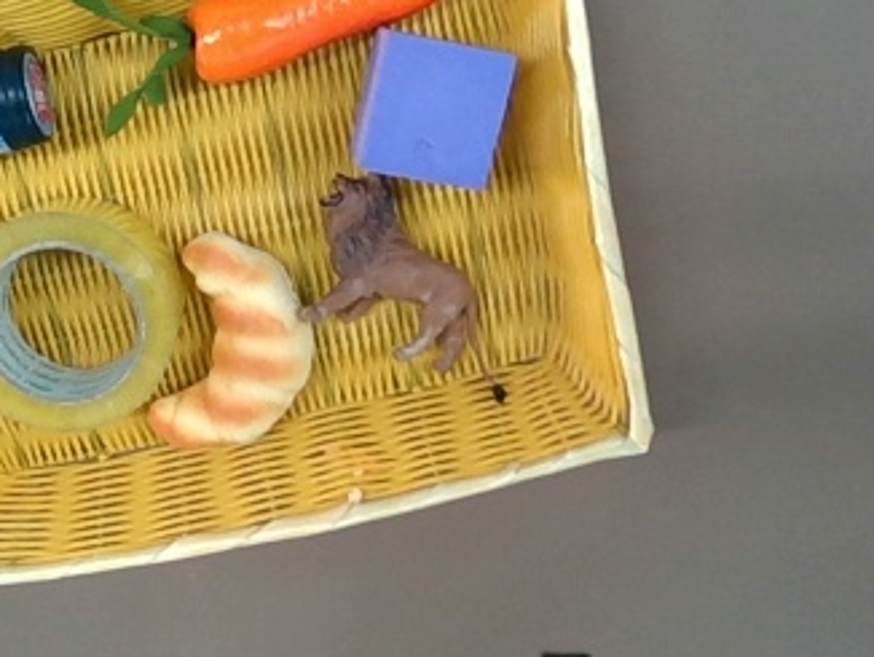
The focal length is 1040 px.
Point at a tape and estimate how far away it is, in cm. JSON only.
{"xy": [33, 390], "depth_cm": 51.9}
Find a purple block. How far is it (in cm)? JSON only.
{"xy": [432, 105], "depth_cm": 46.3}
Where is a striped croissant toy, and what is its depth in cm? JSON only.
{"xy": [261, 349], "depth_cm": 52.3}
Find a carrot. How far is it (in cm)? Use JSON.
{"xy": [242, 33], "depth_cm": 48.0}
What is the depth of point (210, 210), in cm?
54.0
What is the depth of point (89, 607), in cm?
60.4
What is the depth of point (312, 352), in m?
0.534
